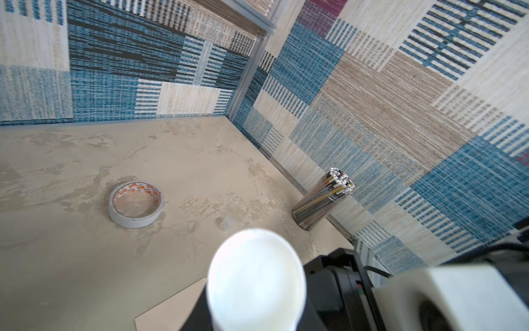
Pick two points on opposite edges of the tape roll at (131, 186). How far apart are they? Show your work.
Real size ≈ 9.4 cm
Edge pixels: (135, 228), (137, 181)
Size in pixels = √((137 - 135)² + (228 - 181)²) = 47 px
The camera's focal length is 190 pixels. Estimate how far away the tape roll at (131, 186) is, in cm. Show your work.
Depth = focal length · real size / size in pixels = 190 · 9.4 / 47 = 38.0 cm
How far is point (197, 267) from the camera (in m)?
0.350
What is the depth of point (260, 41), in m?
0.737
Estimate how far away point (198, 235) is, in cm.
39.5
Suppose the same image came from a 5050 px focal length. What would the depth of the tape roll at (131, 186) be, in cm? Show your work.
Depth = focal length · real size / size in pixels = 5050 · 9.4 / 47 = 1010.0 cm
